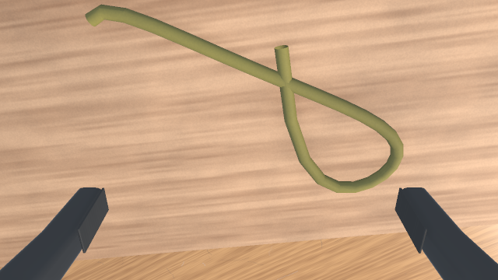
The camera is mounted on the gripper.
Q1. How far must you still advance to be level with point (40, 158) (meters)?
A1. 0.074

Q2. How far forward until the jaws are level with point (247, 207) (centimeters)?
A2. 7.2

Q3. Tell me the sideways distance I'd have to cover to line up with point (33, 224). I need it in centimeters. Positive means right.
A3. -13.2

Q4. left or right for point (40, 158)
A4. left

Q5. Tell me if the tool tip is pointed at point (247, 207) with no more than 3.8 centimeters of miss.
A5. No

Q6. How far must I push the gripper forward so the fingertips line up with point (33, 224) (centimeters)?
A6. 7.5

